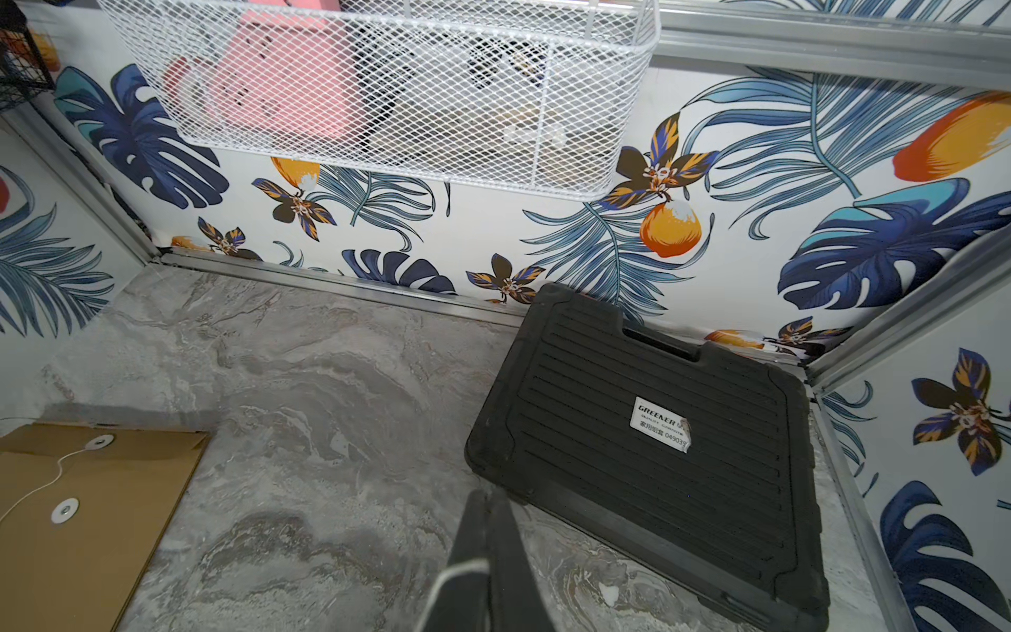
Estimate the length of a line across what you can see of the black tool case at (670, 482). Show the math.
Actual size ≈ 29.1 cm
Opposite edges: (634, 558), (733, 353)
Apparent size = sqrt((733 - 634)^2 + (558 - 353)^2) = 228 px
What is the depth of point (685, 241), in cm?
46.8
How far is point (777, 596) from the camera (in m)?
0.33
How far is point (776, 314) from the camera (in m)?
0.54
